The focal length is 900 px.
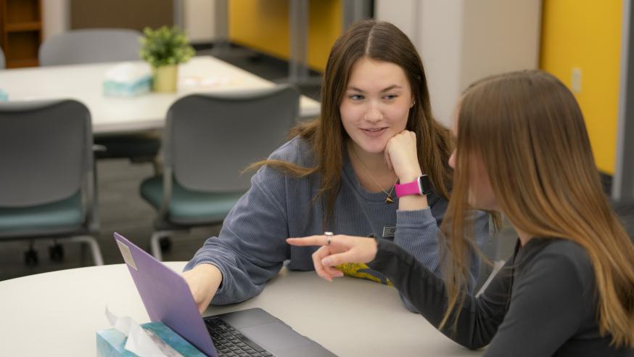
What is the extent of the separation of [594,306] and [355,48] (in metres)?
0.83

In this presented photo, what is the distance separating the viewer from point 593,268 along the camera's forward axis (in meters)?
1.21

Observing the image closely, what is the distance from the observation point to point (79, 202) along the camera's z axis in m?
3.15

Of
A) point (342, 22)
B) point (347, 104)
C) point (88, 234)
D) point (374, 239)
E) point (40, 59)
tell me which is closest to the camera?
point (374, 239)

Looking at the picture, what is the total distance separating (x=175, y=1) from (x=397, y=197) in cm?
567

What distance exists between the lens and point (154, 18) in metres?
7.18

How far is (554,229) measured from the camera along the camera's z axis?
48.4 inches

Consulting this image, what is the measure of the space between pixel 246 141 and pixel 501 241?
933mm

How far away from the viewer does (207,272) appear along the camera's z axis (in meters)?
1.67

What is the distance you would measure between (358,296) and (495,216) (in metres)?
0.31

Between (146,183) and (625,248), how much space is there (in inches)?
95.9

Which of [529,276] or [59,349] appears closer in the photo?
[529,276]

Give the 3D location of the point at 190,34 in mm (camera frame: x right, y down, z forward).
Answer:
(-1189, -1352, 8477)

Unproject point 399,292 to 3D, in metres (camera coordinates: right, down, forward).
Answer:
(0.16, 0.22, 1.75)

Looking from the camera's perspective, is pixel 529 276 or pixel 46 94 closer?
pixel 529 276

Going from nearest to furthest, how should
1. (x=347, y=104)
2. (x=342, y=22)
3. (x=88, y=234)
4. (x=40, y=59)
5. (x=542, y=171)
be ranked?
(x=542, y=171) → (x=347, y=104) → (x=88, y=234) → (x=40, y=59) → (x=342, y=22)

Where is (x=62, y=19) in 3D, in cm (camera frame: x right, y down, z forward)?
(-191, -119, 677)

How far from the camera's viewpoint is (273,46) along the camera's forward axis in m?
8.11

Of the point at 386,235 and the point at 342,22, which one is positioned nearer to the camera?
the point at 386,235

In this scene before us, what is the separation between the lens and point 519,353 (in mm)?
1238

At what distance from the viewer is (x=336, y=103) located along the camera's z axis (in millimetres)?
1887

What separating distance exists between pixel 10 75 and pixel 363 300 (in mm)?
2780

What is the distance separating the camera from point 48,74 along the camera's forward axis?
4.03 meters
